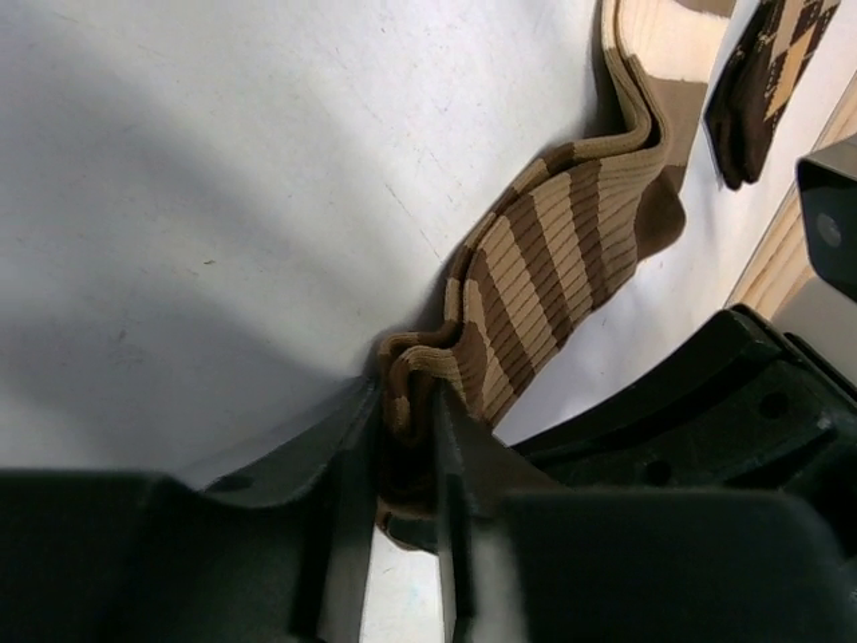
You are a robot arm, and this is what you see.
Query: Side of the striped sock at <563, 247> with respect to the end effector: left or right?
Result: Right
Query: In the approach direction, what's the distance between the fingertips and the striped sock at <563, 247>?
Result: About 58 mm
